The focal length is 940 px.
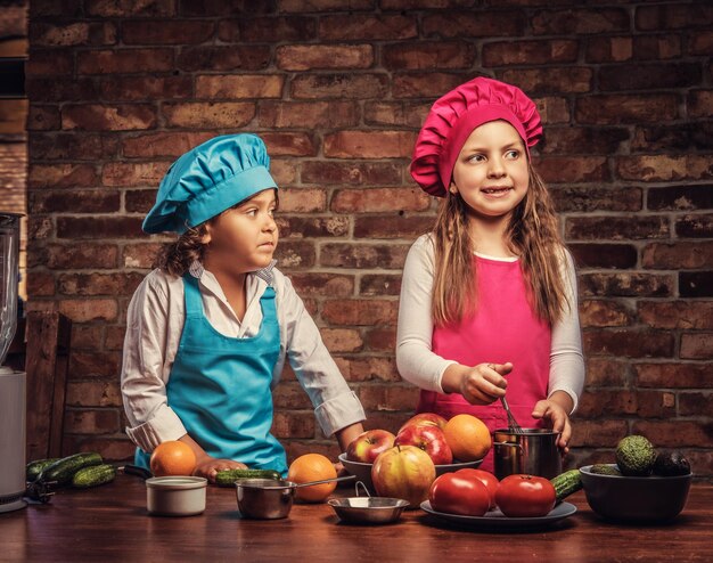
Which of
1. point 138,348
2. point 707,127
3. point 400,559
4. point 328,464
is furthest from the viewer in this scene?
point 707,127

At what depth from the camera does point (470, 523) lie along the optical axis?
4.30ft

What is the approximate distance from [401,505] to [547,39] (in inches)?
76.5

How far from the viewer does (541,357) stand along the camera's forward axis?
2254 millimetres

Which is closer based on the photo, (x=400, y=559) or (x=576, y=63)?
(x=400, y=559)

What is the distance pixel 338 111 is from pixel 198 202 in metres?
0.92

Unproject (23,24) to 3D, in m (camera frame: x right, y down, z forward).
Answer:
(-1.11, -0.85, 3.11)

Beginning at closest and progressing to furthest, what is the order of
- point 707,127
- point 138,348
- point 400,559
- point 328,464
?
point 400,559, point 328,464, point 138,348, point 707,127

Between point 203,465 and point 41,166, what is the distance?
1.60m

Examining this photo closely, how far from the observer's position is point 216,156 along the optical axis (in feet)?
7.04

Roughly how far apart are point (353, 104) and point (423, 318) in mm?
979

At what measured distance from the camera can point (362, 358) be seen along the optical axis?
2.94 m

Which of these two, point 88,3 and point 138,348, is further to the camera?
point 88,3

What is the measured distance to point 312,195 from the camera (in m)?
2.95

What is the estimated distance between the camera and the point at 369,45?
9.66 ft

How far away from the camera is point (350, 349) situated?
294 cm

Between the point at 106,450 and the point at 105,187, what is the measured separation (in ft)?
2.79

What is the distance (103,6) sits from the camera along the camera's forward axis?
3.04 m

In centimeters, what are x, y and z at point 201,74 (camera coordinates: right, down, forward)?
(-50, -66, 300)

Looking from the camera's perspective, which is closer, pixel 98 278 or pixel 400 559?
pixel 400 559

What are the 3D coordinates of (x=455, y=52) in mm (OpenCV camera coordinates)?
(307, -712, 2916)

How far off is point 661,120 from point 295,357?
4.55 ft

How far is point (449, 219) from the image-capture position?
91.6 inches
